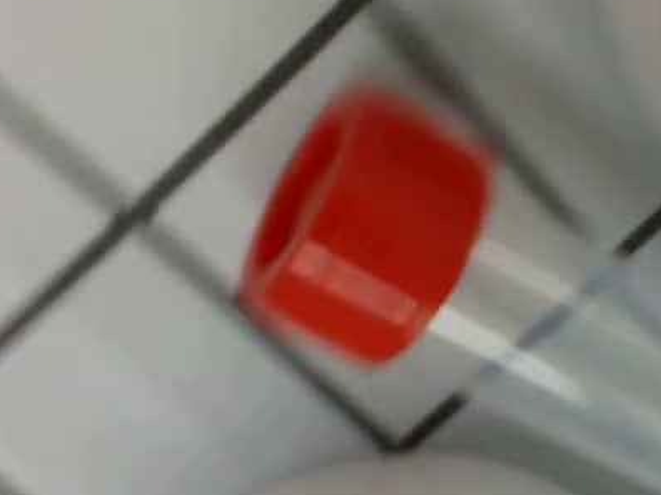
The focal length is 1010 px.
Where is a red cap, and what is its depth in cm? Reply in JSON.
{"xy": [368, 230], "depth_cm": 9.8}
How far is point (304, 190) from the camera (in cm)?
11.3
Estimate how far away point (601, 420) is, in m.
0.142
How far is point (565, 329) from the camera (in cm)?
13.5
